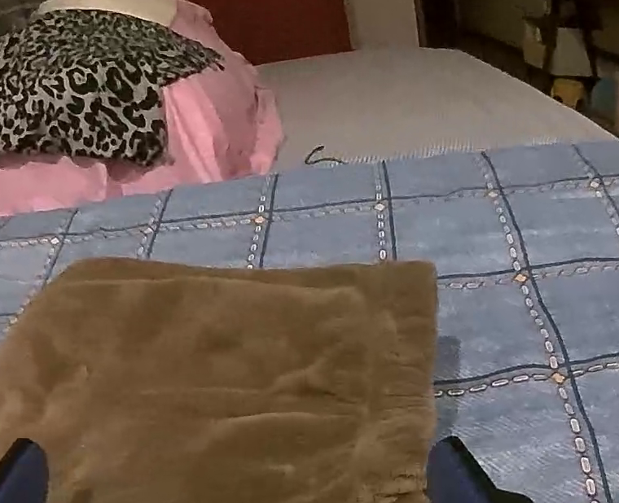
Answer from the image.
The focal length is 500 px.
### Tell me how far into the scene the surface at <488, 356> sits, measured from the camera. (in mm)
Its depth is about 353 mm.

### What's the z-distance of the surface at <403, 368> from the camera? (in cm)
The surface at <403, 368> sits about 25.4 cm away.

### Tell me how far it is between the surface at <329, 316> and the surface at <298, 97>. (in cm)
approx 163.0 cm

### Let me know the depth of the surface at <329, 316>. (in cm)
Approximately 28.5 cm.

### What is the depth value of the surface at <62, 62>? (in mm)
Roughly 968 mm.

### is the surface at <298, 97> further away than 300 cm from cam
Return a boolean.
false

